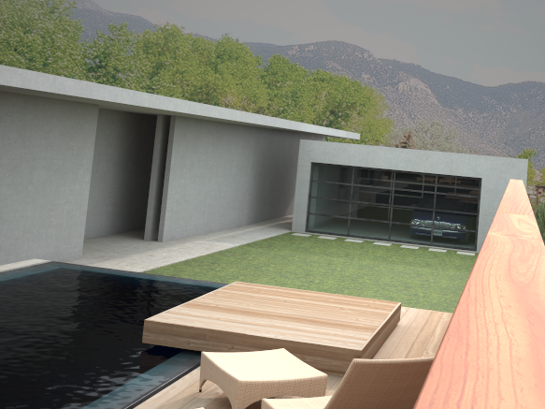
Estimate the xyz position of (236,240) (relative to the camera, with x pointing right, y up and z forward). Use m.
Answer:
(-0.89, -0.89, 21.81)

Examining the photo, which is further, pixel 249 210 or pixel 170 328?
pixel 249 210

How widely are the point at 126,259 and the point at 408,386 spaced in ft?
41.2

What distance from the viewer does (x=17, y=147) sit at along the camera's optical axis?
1396 centimetres

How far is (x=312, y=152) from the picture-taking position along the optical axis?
82.3 feet

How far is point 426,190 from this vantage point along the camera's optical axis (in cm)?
2429

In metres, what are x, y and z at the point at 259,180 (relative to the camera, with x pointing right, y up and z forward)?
(-0.41, 0.79, 26.75)

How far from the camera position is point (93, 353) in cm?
755

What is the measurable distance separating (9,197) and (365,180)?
1293 cm

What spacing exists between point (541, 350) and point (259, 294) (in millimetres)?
8633

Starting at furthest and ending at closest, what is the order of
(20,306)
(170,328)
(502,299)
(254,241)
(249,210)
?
1. (249,210)
2. (254,241)
3. (20,306)
4. (170,328)
5. (502,299)

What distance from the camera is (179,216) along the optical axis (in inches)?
820

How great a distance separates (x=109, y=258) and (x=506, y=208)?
45.6 ft

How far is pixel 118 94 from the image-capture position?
13800mm

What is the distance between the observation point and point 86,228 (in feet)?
64.3

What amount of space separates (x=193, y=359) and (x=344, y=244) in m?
15.7

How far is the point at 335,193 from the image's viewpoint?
82.3 ft

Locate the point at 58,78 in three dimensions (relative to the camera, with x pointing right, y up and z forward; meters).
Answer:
(-3.06, 1.82, 12.02)

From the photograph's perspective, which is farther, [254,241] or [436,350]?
[254,241]

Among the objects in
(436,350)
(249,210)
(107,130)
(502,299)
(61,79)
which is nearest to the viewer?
(502,299)

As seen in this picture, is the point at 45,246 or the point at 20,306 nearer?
the point at 20,306

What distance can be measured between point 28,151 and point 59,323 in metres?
6.39

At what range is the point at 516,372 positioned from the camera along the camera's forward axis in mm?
806
